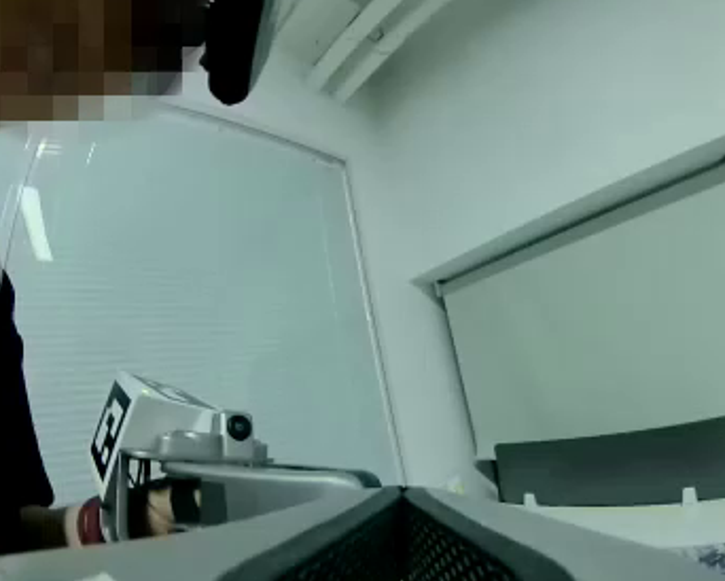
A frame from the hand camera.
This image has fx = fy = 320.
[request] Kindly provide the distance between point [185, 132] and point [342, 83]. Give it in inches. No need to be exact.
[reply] 33
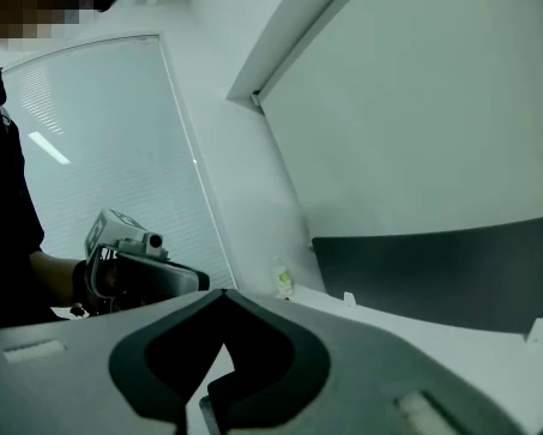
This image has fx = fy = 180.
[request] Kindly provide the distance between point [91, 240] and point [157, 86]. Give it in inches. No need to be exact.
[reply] 35
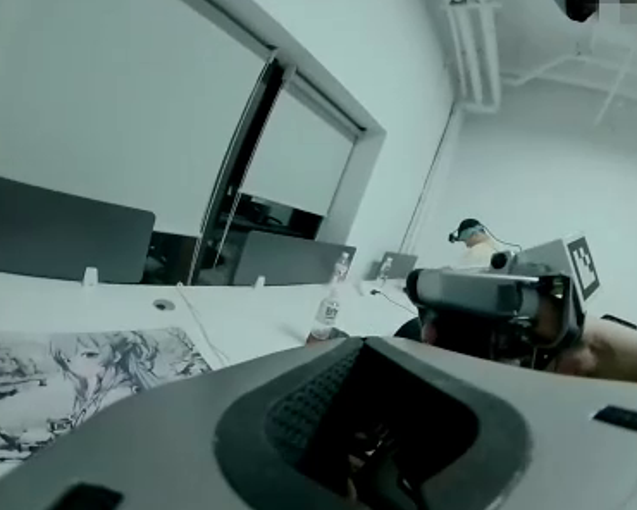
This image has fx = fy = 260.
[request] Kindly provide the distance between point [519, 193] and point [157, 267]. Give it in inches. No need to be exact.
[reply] 112
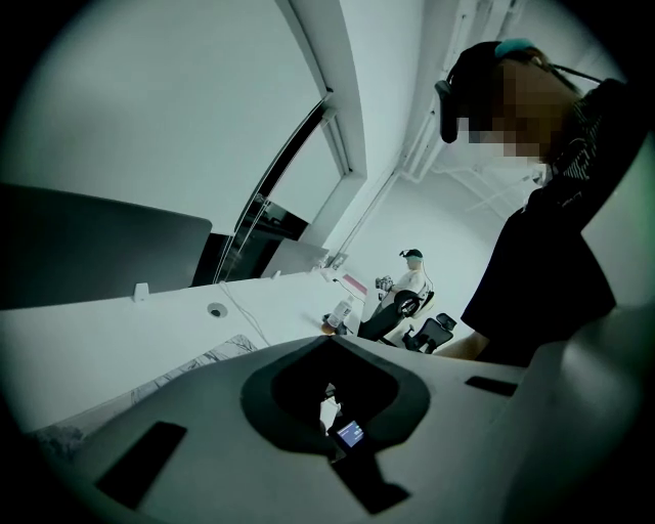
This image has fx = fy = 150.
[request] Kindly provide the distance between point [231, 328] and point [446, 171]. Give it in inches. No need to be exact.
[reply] 122
